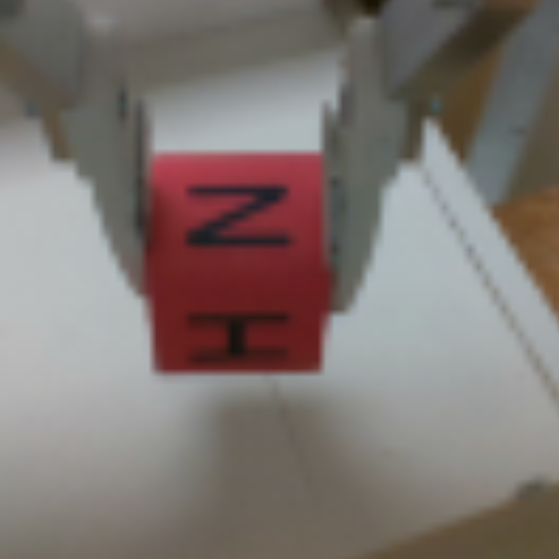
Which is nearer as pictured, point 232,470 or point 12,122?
point 232,470

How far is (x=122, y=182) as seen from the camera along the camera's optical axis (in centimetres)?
15.7

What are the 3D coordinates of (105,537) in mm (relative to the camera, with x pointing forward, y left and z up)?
(218, 42, -63)

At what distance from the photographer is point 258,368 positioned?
0.667 feet

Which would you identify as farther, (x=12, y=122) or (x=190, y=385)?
(x=12, y=122)

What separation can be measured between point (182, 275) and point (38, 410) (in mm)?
85

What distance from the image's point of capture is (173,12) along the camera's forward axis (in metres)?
0.30

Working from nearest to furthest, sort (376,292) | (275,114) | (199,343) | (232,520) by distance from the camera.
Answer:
(199,343) → (232,520) → (376,292) → (275,114)

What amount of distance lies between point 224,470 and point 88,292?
0.07 metres

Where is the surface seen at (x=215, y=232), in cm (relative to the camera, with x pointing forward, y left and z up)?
(17.4, 1.2, 0.9)

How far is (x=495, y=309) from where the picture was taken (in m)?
0.26

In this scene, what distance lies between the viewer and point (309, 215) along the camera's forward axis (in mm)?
177

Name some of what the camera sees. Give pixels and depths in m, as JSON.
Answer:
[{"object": "drawer", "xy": [419, 495], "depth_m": 0.224}]

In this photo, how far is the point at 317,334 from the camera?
0.19m

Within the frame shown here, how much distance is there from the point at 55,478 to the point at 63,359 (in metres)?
0.03

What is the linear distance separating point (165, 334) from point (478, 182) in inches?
30.85

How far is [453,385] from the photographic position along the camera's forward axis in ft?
0.80

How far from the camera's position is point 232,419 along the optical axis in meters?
0.23
